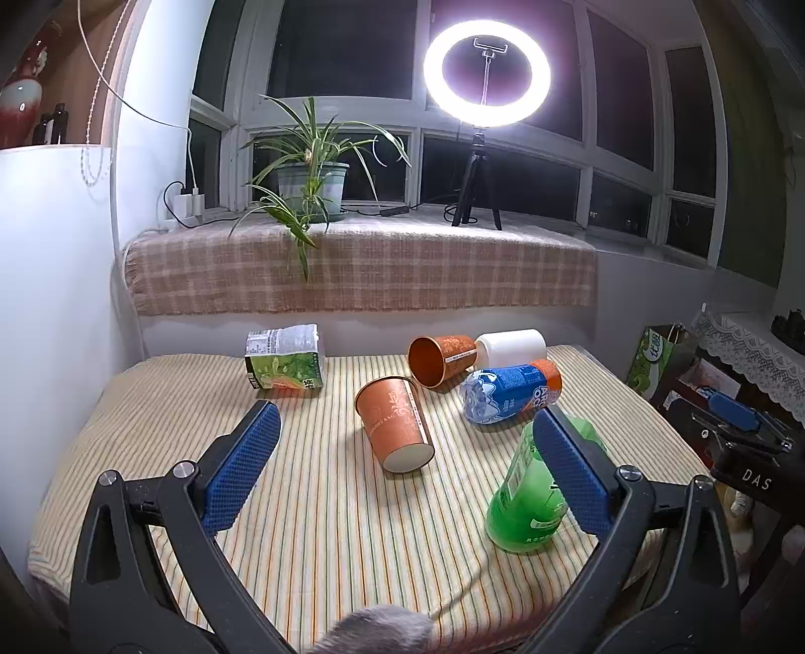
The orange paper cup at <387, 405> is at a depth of 11.7 inches.
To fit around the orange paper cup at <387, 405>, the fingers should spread 2.2 inches.
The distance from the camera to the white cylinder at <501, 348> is 16.5 inches.
